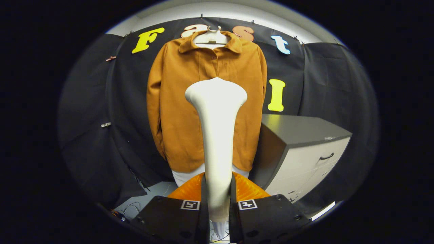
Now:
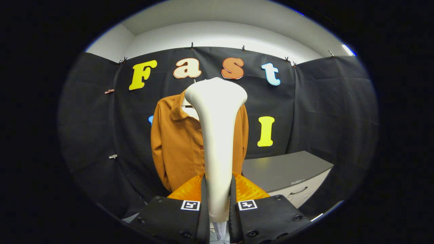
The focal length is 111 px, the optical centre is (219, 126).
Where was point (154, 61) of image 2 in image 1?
[162, 28]
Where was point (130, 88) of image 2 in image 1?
[133, 51]
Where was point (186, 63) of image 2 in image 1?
[195, 27]
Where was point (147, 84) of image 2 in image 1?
[152, 45]
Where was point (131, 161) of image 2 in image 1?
[125, 130]
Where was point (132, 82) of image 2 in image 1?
[136, 46]
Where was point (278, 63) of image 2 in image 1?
[287, 38]
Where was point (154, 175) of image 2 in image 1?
[150, 144]
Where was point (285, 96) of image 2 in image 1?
[295, 66]
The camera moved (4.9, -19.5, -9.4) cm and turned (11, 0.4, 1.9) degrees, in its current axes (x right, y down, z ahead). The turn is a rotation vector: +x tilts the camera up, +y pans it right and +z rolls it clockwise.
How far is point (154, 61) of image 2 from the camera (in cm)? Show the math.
Match in image 1: (162, 28)
Lens distortion: too large to triangulate
Estimated depth ≈ 71.8 cm
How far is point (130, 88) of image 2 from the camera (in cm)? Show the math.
Match in image 1: (133, 51)
Lens distortion: too large to triangulate
Estimated depth ≈ 70.1 cm
